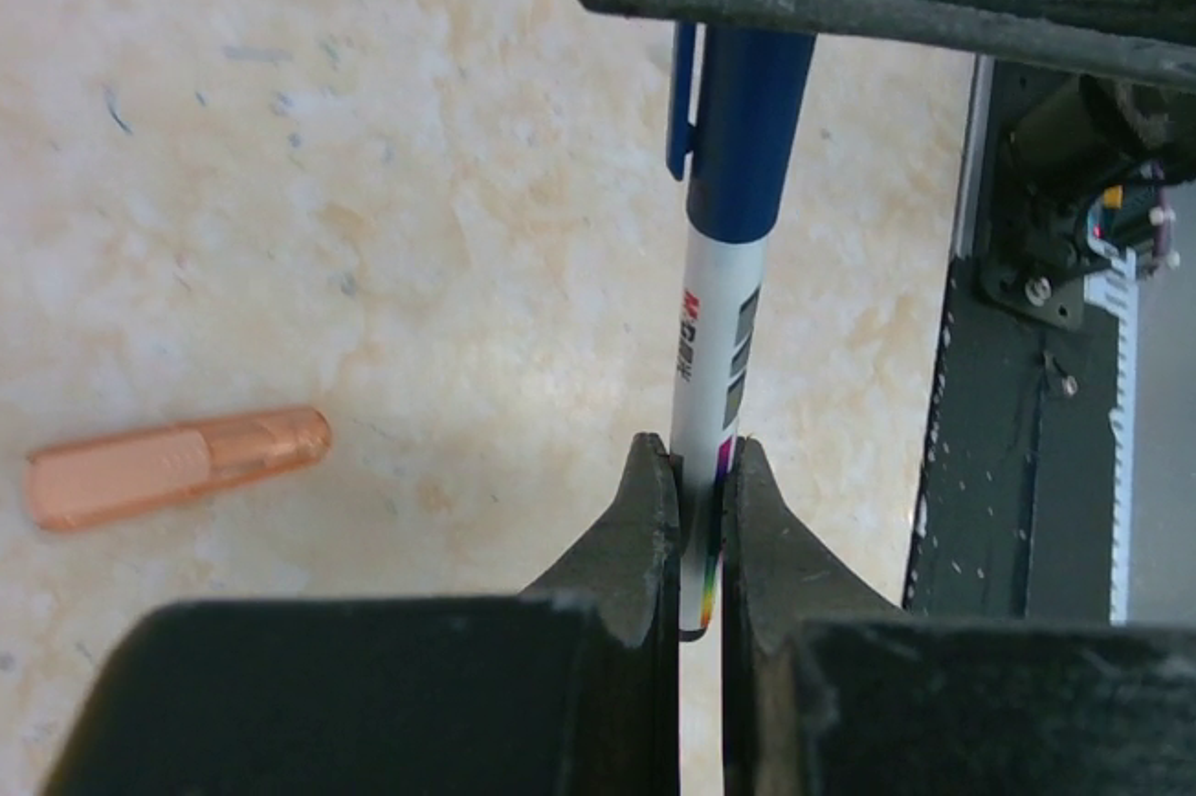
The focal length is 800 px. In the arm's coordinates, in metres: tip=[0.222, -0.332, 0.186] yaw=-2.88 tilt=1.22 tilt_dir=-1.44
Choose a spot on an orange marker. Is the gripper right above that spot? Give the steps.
Orange marker: pixel (101, 479)
Spot straight below the gripper: (561, 546)
Error right in the image ≈ -0.148 m
Error up in the image ≈ 0.013 m
Image right, in the arm's axes = (cos(yaw), sin(yaw)) = (cos(-2.88), sin(-2.88)) = (-0.966, -0.259)
Image up, in the arm's axes = (-sin(yaw), cos(yaw)) = (0.259, -0.966)
Move = error right × image right + error up × image up = -0.148 × (-0.966, -0.259) + 0.013 × (0.259, -0.966) = (0.146, 0.026) m
Goal = tip + move = (0.222, -0.332) + (0.146, 0.026) = (0.368, -0.306) m
Length of the move = √(0.146² + 0.026²) = 0.148 m
Lined up (within 0.02 m)? 0.148 ≥ 0.02, so no
